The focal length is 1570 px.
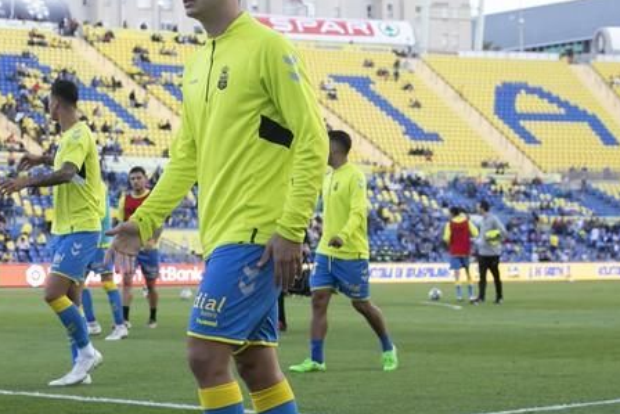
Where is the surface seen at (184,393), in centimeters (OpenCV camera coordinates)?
(-100, 149, 1242)

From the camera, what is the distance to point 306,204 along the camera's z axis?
20.0 ft

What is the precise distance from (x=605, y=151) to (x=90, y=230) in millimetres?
57456

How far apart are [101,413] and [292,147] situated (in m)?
5.10

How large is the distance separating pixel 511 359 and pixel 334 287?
2.81 meters

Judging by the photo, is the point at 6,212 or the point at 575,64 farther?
the point at 575,64

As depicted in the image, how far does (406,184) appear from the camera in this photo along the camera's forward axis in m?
58.9

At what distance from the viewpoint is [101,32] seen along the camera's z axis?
212ft

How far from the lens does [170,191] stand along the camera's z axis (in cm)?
678

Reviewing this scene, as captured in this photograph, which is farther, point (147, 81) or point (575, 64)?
point (575, 64)

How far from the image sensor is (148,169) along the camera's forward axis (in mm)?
52974

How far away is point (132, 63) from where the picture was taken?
63.3m

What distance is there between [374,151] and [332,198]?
48.2 metres

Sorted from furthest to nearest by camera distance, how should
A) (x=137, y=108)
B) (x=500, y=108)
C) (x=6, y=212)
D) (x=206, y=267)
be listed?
(x=500, y=108)
(x=137, y=108)
(x=6, y=212)
(x=206, y=267)

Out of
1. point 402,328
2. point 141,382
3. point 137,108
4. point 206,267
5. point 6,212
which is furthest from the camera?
point 137,108

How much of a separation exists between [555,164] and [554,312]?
39049 mm

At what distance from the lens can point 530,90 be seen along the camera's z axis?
72317mm

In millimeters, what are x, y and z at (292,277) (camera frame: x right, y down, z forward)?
(-68, 276, 6132)

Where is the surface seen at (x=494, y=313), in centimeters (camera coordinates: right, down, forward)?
(325, 188, 2770)

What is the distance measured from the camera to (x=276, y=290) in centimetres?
624

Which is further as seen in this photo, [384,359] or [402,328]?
[402,328]

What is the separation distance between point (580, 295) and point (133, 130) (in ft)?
80.8

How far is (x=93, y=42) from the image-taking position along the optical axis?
2512 inches
